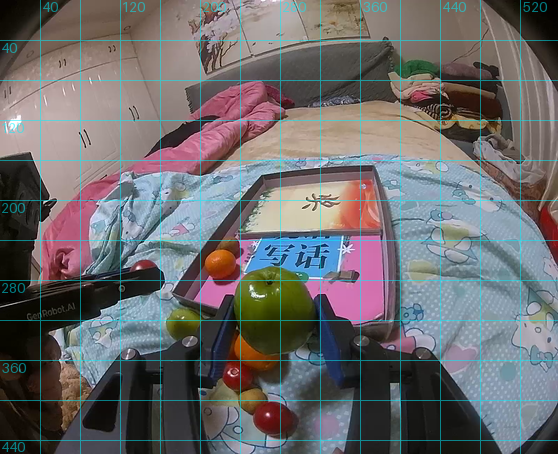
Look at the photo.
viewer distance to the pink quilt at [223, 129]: 0.794 metres
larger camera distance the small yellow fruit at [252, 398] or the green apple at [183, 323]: the green apple
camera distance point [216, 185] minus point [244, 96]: -0.884 metres
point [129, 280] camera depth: 0.123 metres
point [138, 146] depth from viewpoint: 2.020 metres
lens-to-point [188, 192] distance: 0.524 metres
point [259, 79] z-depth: 1.587 metres
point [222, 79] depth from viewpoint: 1.662 metres
